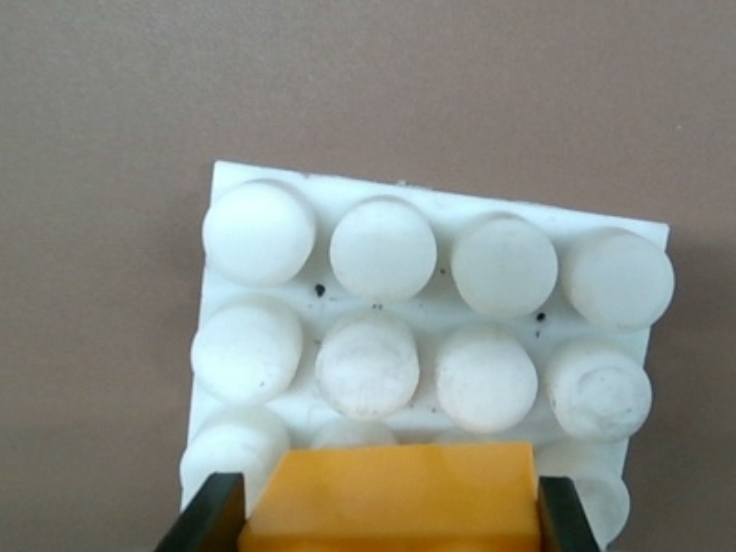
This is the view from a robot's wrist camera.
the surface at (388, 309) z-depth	8.0 inches.
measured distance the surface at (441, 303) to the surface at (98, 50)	4.6 inches.
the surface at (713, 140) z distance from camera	7.7 inches.
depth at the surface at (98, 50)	7.7 inches.
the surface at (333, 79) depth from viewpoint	7.7 inches.
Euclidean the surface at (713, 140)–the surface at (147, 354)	6.9 inches.
